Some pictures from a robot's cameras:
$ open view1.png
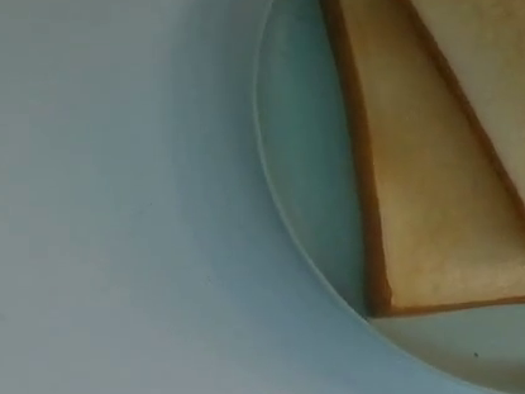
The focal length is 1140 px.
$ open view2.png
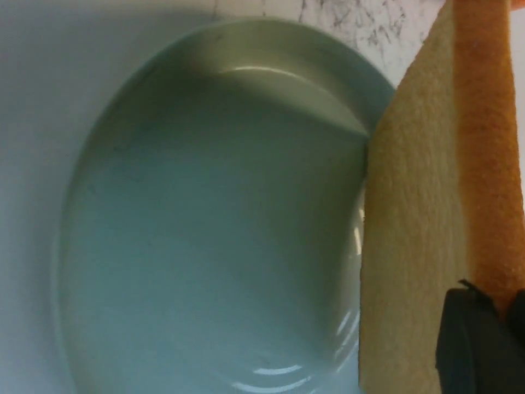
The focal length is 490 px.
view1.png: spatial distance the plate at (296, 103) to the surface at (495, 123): 65 millimetres.
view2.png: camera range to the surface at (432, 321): 115 millimetres.
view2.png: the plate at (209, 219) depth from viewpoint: 165 millimetres.
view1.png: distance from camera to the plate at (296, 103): 375 millimetres.
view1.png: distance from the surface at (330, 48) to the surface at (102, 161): 89 millimetres.
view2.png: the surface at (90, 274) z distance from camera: 145 millimetres.
